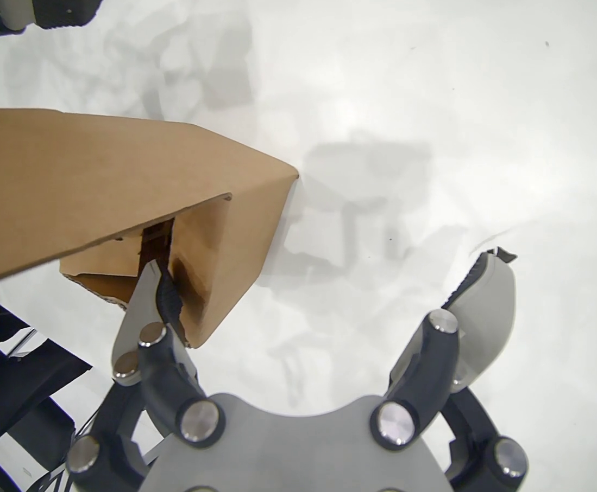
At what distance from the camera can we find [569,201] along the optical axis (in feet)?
0.410

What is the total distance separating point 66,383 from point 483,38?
3.389 ft

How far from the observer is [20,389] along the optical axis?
56.8 centimetres

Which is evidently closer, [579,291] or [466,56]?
[466,56]

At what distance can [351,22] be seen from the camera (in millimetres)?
125

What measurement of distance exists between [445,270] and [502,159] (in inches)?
2.69

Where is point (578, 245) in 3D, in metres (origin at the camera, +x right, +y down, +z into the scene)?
(0.155, 0.000, 0.130)

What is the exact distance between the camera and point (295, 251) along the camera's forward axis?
17.8 centimetres

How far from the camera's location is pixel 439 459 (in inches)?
8.21

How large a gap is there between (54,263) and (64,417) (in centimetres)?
79.0

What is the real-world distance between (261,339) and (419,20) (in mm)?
229

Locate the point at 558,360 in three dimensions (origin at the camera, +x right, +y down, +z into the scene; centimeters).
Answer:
(17.0, 7.6, 15.4)

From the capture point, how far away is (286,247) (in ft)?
0.585

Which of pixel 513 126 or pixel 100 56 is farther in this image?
pixel 100 56

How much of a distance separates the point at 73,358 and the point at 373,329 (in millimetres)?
861

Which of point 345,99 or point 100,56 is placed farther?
point 100,56

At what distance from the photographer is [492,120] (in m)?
0.123

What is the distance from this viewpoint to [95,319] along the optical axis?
267 mm

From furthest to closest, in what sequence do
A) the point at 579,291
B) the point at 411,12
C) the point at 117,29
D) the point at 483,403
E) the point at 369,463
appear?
the point at 483,403 → the point at 117,29 → the point at 579,291 → the point at 411,12 → the point at 369,463

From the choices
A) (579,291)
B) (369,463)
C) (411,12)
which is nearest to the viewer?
(369,463)

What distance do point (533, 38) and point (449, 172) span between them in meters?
0.072

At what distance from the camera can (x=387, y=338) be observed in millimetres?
182

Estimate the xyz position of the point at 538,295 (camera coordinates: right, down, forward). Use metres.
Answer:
(0.143, 0.030, 0.145)
